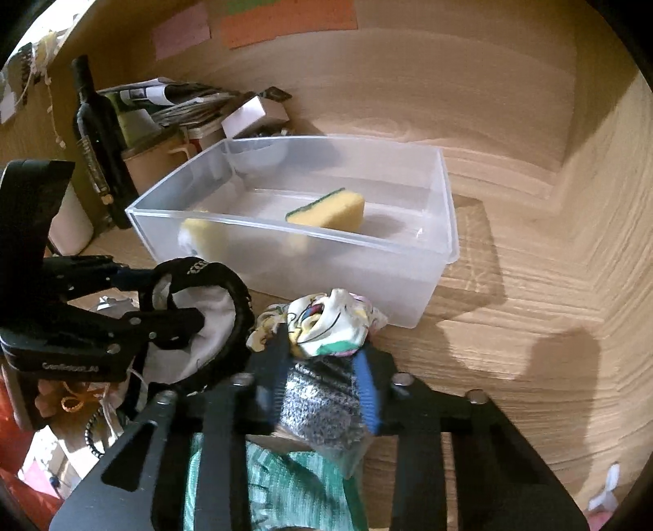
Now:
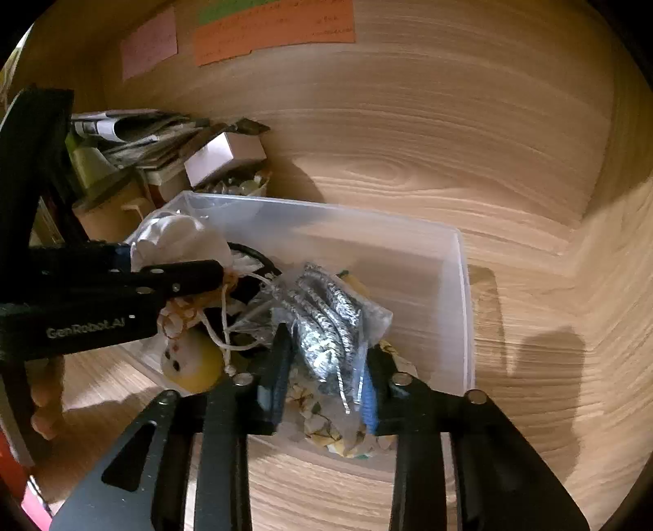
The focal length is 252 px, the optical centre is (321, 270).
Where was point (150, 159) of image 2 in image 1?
[193, 117]
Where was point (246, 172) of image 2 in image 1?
[274, 128]
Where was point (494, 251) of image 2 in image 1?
[482, 189]
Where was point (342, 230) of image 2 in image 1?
[353, 155]
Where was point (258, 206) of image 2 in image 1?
[288, 142]
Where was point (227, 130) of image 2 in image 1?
[258, 95]
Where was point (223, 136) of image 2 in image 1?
[255, 98]
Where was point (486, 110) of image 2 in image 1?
[463, 74]
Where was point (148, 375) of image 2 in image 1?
hidden
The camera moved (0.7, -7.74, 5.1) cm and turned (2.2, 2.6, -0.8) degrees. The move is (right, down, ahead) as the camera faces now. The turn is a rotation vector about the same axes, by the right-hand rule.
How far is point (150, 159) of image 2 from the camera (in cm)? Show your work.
Match in image 1: (193, 117)
Lens distortion: too large to triangulate
Depth by eye ~ 21.2 cm
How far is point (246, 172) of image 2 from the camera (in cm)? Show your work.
Match in image 1: (274, 128)
Lens distortion: too large to triangulate
Depth by eye ~ 26.5 cm
